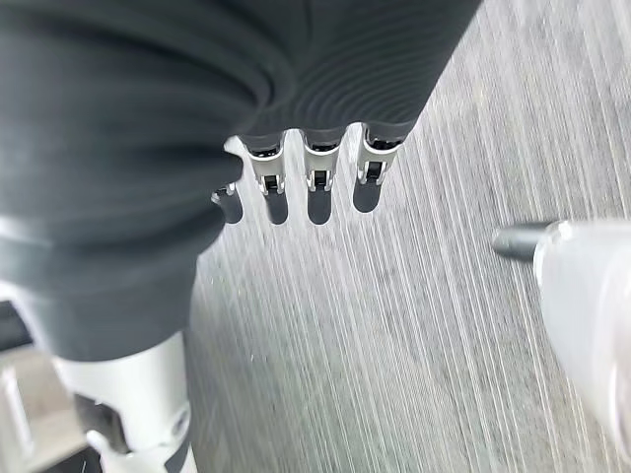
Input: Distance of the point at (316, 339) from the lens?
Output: 907 mm.
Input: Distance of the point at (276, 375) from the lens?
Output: 1048 mm.
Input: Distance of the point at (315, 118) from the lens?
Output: 95 mm.
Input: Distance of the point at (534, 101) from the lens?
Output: 533 mm.
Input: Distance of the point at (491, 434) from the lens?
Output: 676 mm.
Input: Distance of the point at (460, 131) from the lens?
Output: 605 mm.
